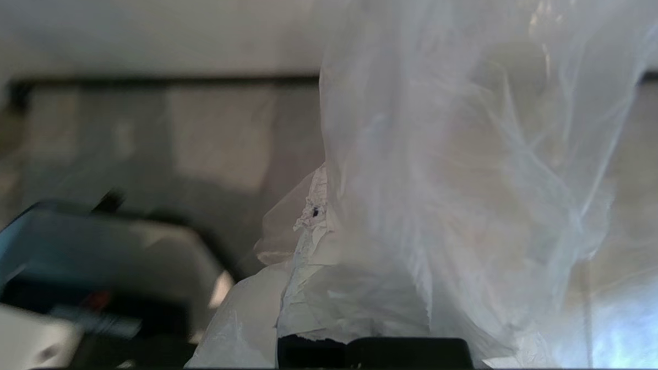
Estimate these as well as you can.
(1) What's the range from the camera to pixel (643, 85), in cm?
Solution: 78.5
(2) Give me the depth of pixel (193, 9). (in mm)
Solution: 504
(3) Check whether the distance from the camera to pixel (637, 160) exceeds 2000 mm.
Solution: no
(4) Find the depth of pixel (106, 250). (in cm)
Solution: 49.9
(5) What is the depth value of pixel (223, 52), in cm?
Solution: 63.5
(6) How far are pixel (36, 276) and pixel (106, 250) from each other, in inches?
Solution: 4.2
